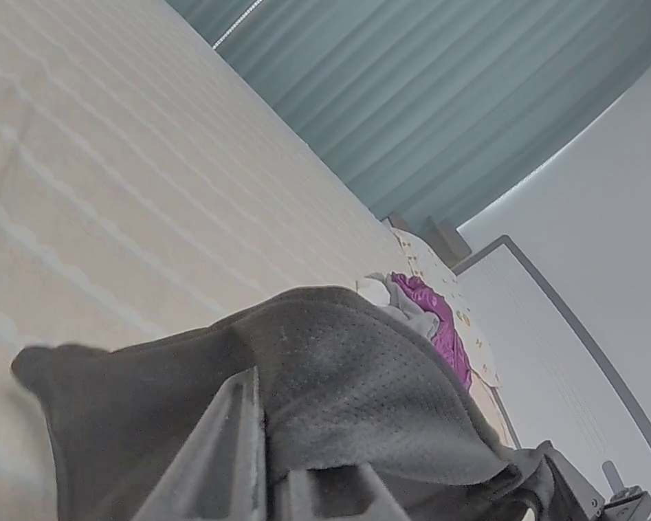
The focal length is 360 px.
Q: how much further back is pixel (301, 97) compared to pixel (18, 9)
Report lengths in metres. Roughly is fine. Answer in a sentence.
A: It's 1.28 metres deeper.
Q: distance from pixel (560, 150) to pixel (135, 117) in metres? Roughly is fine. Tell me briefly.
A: About 2.26 metres, straight-line.
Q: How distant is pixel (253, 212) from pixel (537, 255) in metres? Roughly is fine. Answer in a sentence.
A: I get 1.56 metres.
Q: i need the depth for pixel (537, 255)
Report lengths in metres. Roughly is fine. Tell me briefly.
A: Estimated at 1.65 metres.
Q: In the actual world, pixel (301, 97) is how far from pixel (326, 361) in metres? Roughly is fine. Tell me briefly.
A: Around 1.71 metres, point to point.
